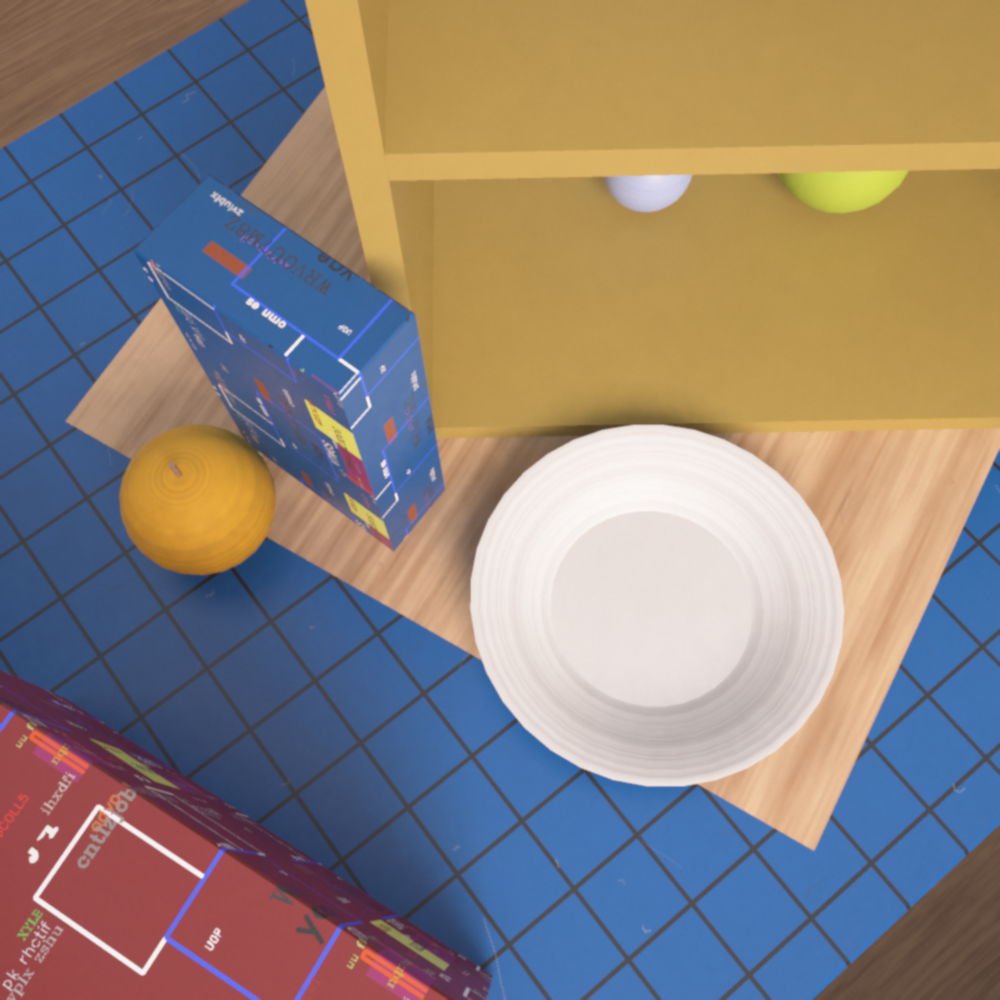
**Depth to the box at (302, 357), please.
[A] 336 mm
[B] 74 mm
[C] 35 mm
[D] 158 mm**
A

**How far into the scene is the surface at (822, 156), counting from the camera?
[A] 311 mm
[B] 471 mm**
A

**What's the range from the camera to the surface at (564, 323)?
[A] 505 mm
[B] 730 mm
[C] 1054 mm
[D] 1524 mm**
A

**Is the plate at (657, 605) or is the surface at (766, 59) the farther one from the camera?
[A] the plate at (657, 605)
[B] the surface at (766, 59)**
A

**From this vantage point, how far off is the surface at (682, 234)?
[A] 520 mm
[B] 261 mm**
A

**I want to know how far the surface at (599, 429) is from the camera.
[A] 978 mm
[B] 492 mm**
B

**Under 200 mm from the camera, the surface at (545, 867)?
[A] No
[B] Yes**
A

